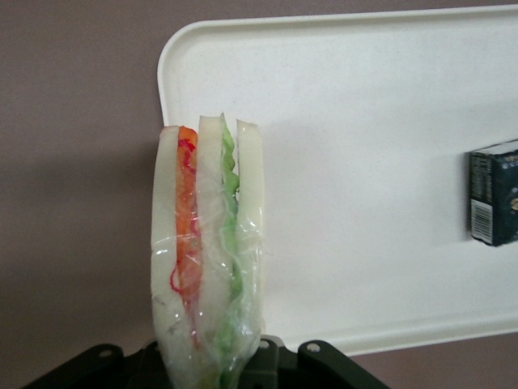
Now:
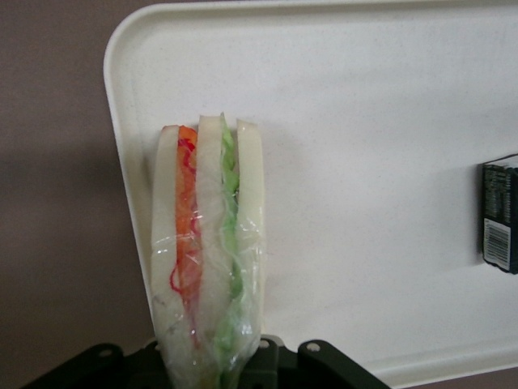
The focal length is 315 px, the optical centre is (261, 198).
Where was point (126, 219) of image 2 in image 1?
hidden
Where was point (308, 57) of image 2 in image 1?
[320, 62]
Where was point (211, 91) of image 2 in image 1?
[240, 90]
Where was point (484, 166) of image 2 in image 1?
[470, 154]
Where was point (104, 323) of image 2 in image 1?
[147, 282]
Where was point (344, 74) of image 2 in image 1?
[349, 76]
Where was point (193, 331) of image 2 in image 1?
moved
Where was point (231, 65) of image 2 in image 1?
[256, 68]
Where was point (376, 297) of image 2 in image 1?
[377, 267]
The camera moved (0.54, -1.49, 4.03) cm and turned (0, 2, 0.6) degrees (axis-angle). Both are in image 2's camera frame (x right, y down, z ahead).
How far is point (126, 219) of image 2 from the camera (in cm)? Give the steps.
In image 1: hidden, so can't triangulate
Depth ≈ 19.2 cm
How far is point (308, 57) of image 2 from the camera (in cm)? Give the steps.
In image 1: (320, 62)
Lens distortion: small
With the camera's turn undone = (320, 62) rotated by (0, -2, -0.6) degrees = (307, 62)
Parallax in y = 62 - 57 = 5 px, too small to triangulate
Depth ≈ 18.0 cm
